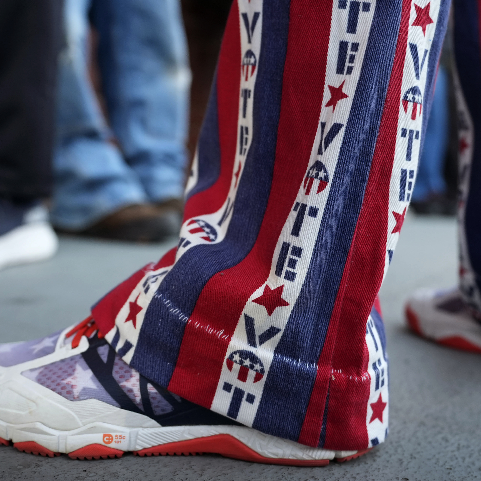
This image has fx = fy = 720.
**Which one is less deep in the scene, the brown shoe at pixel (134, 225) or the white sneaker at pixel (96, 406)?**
The white sneaker.

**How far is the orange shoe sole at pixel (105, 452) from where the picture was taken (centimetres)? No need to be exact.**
43 cm.

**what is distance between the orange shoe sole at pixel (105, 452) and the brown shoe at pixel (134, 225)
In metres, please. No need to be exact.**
0.76 m.

